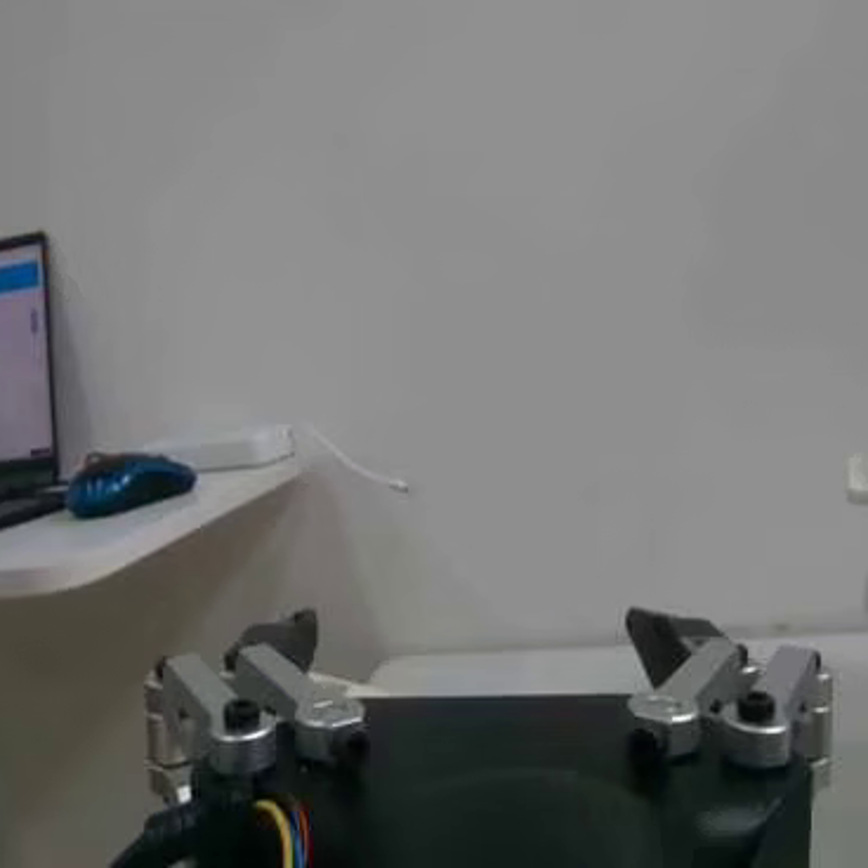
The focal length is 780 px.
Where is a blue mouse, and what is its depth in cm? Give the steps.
Pixel: (126, 479)
Edge pixels: (67, 489), (194, 476)
Size in the image = √((194 − 67)² + (489 − 476)²) = 128 px
True size ≈ 8.4 cm
Distance from the camera = focal length × true size / size in the image = 780 × 8.4 / 128 = 51.2 cm
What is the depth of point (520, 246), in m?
0.663
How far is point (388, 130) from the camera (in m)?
0.673
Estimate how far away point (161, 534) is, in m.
0.478
